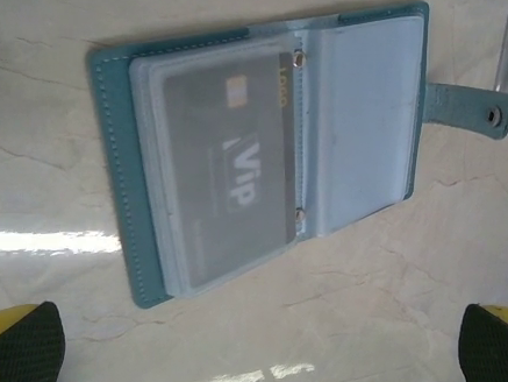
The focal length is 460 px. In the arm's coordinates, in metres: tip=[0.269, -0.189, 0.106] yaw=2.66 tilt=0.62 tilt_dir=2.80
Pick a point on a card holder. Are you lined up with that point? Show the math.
Card holder: pixel (126, 202)
Going straight down, the gripper lands at: (116, 187)
Error right in the image ≈ 0.002 m
Error up in the image ≈ -0.007 m
Image right, in the arm's axes = (cos(yaw), sin(yaw)) = (cos(2.66), sin(2.66)) = (-0.886, 0.463)
Image up, in the arm's axes = (-sin(yaw), cos(yaw)) = (-0.463, -0.886)
Move = error right × image right + error up × image up = 0.002 × (-0.886, 0.463) + (-0.007) × (-0.463, -0.886) = (0.001, 0.007) m
Target = tip + move = (0.269, -0.189) + (0.001, 0.007) = (0.270, -0.182) m
Distance to move = √(0.001² + 0.007²) = 0.007 m
Lined up (within 0.02 m)? 0.007 < 0.02, so yes
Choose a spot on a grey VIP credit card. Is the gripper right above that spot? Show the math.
Grey VIP credit card: pixel (229, 161)
Going straight down, the gripper lands at: (116, 187)
Error right in the image ≈ 0.040 m
Error up in the image ≈ 0.003 m
Image right, in the arm's axes = (cos(yaw), sin(yaw)) = (cos(2.66), sin(2.66)) = (-0.886, 0.463)
Image up, in the arm's axes = (-sin(yaw), cos(yaw)) = (-0.463, -0.886)
Move = error right × image right + error up × image up = 0.040 × (-0.886, 0.463) + 0.003 × (-0.463, -0.886) = (-0.037, 0.016) m
Target = tip + move = (0.269, -0.189) + (-0.037, 0.016) = (0.232, -0.173) m
Distance to move = √((-0.037)² + 0.016²) = 0.040 m
Lined up (within 0.02 m)? 0.040 ≥ 0.02, so no
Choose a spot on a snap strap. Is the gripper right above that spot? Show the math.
Snap strap: pixel (471, 107)
Going straight down, the gripper lands at: (116, 187)
Error right in the image ≈ 0.154 m
Error up in the image ≈ 0.010 m
Image right, in the arm's axes = (cos(yaw), sin(yaw)) = (cos(2.66), sin(2.66)) = (-0.886, 0.463)
Image up, in the arm's axes = (-sin(yaw), cos(yaw)) = (-0.463, -0.886)
Move = error right × image right + error up × image up = 0.154 × (-0.886, 0.463) + 0.010 × (-0.463, -0.886) = (-0.141, 0.062) m
Target = tip + move = (0.269, -0.189) + (-0.141, 0.062) = (0.128, -0.127) m
Distance to move = √((-0.141)² + 0.062²) = 0.154 m
Lined up (within 0.02 m)? 0.154 ≥ 0.02, so no
